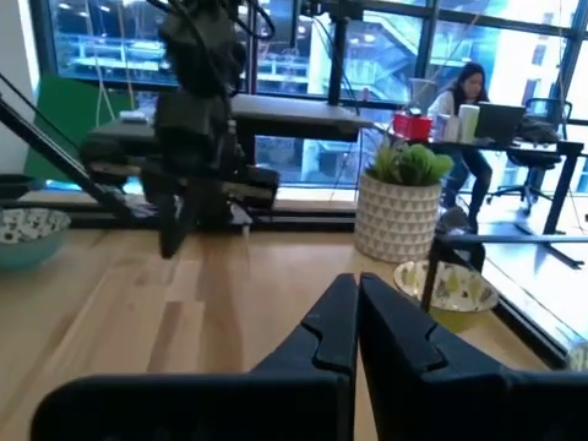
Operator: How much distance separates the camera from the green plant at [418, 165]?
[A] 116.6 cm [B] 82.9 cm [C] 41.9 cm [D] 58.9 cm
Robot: [D] 58.9 cm
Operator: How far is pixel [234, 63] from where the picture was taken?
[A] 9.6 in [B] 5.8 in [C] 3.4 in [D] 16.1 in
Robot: [D] 16.1 in
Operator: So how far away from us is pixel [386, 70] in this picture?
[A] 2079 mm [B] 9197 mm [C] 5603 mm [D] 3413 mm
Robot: [D] 3413 mm
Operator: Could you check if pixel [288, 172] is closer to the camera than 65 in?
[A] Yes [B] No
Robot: [B] No
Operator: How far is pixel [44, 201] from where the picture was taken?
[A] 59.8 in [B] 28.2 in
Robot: [B] 28.2 in
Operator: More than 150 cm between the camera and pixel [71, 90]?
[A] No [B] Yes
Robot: [B] Yes
